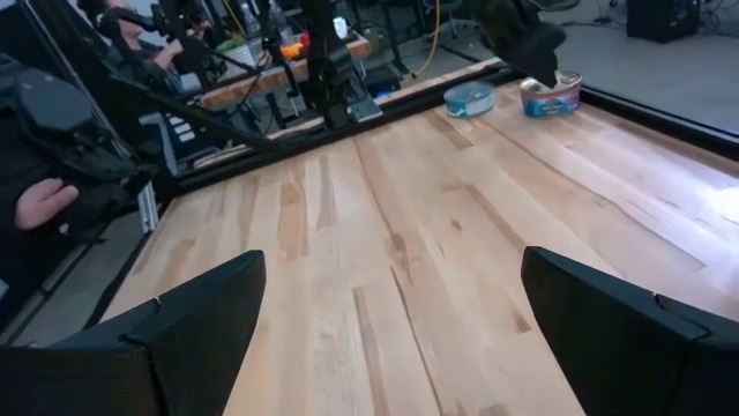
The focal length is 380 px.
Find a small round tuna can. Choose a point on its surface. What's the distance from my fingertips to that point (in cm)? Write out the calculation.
Where the fingertips would meet: pixel (404, 270), depth: about 10.9 cm
Small round tuna can: pixel (468, 97), depth: about 64.1 cm
Forward = object depth - fingertip depth = 64.1 - 10.9 = 53.2 cm
Right of the fingertips: about 16.0 cm
Down from the fingertips: about -20.3 cm
Distance = sqrt(forward^2 + right^2 + down^2) = sqrt(53.2^2 + 16.0^2 + (-20.3)^2) = 59.1 cm
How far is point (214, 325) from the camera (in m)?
0.077
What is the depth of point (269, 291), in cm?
41.7
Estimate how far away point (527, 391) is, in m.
0.252
